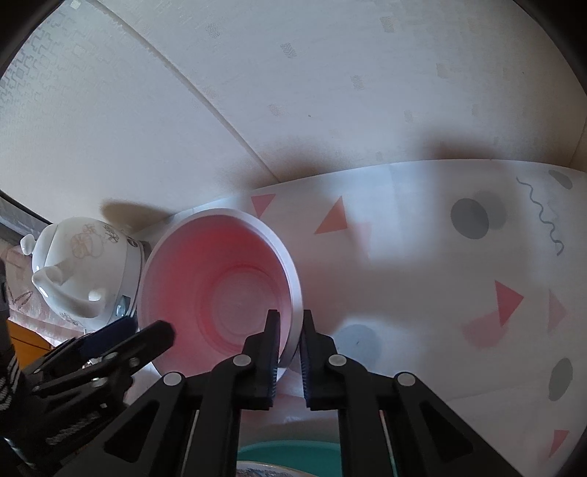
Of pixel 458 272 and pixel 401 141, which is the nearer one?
pixel 458 272

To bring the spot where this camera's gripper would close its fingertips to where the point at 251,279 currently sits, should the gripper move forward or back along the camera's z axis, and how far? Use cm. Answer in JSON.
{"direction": "forward", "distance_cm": 2.8}

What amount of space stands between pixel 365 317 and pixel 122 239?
0.928 feet

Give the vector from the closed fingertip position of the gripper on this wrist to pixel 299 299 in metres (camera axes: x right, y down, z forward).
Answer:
(0.004, -0.017, -0.030)

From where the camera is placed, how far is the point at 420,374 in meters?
0.097

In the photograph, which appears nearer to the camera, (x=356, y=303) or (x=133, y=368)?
(x=133, y=368)

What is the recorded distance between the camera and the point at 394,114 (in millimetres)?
120

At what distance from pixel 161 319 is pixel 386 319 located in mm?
141

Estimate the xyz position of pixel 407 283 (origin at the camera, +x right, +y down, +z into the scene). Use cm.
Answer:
(7.1, 1.7, 12.0)

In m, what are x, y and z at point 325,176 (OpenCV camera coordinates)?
(0.031, -0.065, 0.177)

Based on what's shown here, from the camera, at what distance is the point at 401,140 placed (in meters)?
0.139

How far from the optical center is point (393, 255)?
0.130m

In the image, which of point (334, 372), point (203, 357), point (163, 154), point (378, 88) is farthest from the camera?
point (163, 154)

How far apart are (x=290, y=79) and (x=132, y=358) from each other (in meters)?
0.182

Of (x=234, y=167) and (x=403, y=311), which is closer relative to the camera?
(x=403, y=311)

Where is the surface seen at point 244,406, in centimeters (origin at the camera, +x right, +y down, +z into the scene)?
(-1.5, 5.0, 6.2)

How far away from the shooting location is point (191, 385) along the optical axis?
6.4 centimetres

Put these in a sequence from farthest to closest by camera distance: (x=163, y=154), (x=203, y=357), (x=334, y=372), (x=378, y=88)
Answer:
(x=163, y=154) → (x=203, y=357) → (x=378, y=88) → (x=334, y=372)

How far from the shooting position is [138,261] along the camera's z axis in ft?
0.791

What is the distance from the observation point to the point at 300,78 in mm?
107

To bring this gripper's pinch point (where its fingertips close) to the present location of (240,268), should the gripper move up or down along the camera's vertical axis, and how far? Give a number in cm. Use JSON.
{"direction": "up", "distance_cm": 2.7}

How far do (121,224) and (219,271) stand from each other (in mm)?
254

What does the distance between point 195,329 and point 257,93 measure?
166mm

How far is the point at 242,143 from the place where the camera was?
0.162 m

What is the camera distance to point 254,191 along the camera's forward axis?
20.9cm

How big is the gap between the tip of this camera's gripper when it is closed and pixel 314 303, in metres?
0.021

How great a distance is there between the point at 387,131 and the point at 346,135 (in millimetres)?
31
